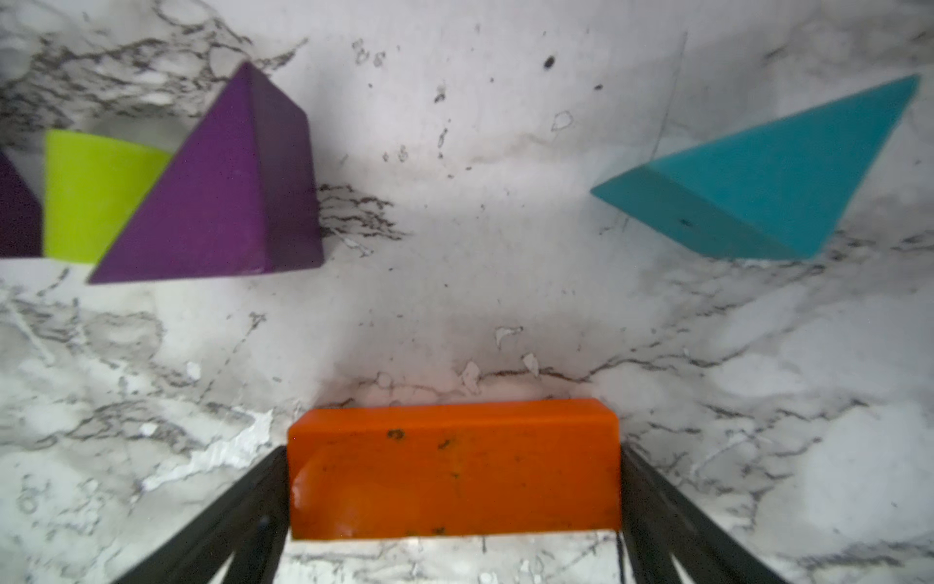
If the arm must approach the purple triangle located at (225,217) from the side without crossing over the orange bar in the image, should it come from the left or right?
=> left
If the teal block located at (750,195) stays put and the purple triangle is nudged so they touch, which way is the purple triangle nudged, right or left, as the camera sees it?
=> right
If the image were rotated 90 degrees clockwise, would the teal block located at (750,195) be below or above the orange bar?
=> below
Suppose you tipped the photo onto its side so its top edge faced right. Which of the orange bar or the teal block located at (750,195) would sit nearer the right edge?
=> the teal block
